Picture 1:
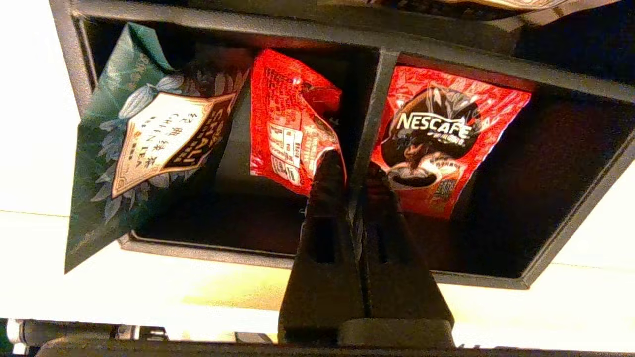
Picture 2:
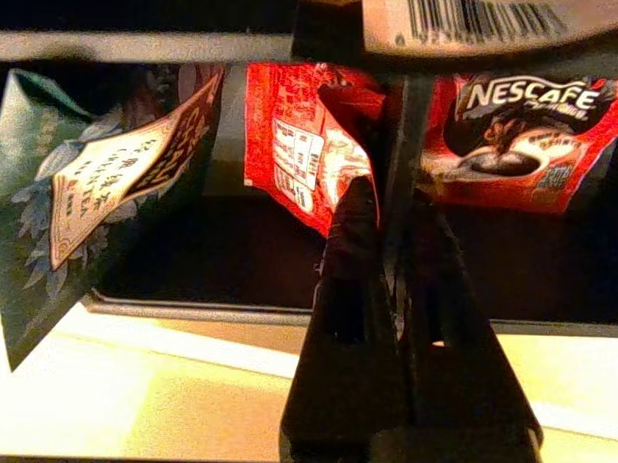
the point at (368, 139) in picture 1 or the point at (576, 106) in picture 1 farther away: point at (576, 106) in picture 1
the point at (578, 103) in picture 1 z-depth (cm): 15.5
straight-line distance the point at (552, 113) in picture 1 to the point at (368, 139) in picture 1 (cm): 11.4
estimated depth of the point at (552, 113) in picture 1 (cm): 16.9
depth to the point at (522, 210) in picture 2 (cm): 17.7
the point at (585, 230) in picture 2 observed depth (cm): 17.1
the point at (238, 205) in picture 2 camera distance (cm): 18.4
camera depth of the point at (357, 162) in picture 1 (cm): 13.1
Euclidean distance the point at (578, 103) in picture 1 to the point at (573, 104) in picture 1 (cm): 0.4
